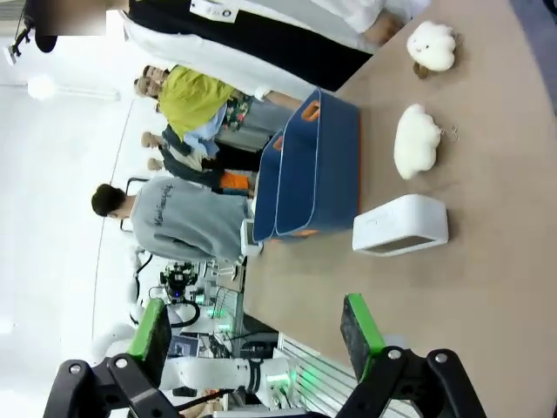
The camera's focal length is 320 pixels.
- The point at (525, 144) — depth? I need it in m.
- Roughly 0.256 m.
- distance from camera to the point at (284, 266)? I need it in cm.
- Roughly 89.7 cm.
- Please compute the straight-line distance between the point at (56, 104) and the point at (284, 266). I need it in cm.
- Roughly 521.5 cm.
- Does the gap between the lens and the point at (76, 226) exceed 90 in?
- Yes.
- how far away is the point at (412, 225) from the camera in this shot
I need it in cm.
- Roughly 33.4 cm.
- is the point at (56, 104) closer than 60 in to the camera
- No.
